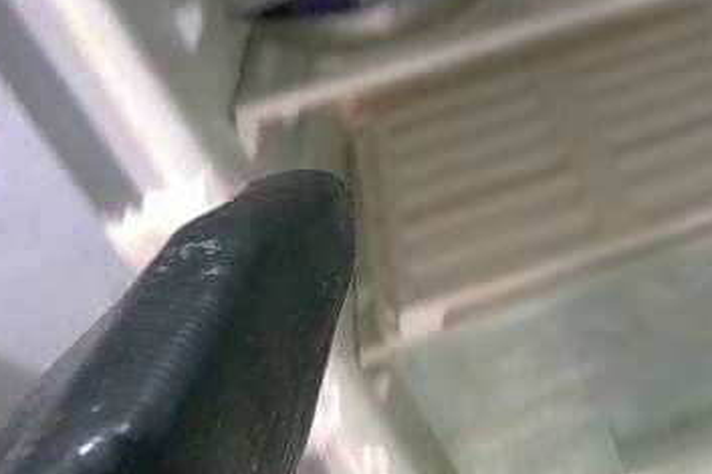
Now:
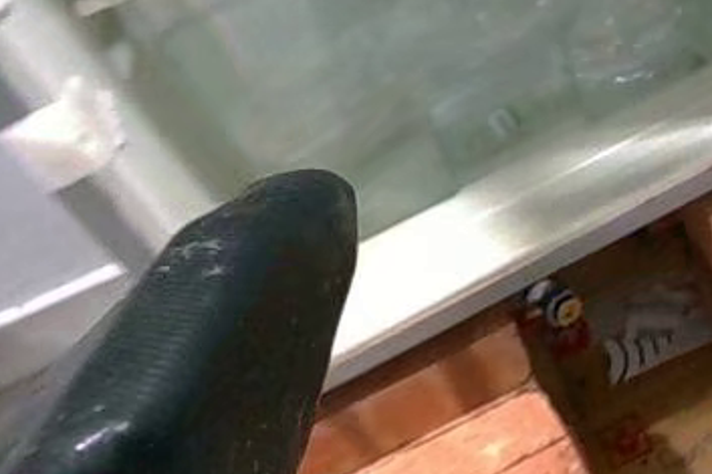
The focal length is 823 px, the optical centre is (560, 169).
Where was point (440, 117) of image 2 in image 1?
[622, 420]
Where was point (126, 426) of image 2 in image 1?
on the gripper
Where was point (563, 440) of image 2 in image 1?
out of view
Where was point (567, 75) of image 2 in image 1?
out of view
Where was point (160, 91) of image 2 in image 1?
[409, 414]
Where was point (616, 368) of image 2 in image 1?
out of view
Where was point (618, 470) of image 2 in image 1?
out of view
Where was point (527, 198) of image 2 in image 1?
out of view
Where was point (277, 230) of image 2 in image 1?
on the gripper
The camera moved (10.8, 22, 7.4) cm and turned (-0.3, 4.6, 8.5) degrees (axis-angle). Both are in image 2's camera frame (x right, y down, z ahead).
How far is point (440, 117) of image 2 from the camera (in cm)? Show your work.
In image 1: (622, 420)
Lens distortion: small
Corrected for the turn = (622, 420) rotated by (0.3, -4.6, -8.5) degrees = (592, 407)
Disparity in y = 407 - 117 = 290 px
Pixels from centre = 407 - 169 = 238 px
Depth = (focal length * move down - pixels from centre * move ahead) / disparity = (823 * 22 - 238 * 7.4) / 290 = (18106 - 1761.2) / 290 = 16344.8 / 290 = 56.4 cm
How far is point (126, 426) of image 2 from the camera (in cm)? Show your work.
In image 1: it moves with the camera, so can't triangulate
Estimated depth ~ 5.6 cm
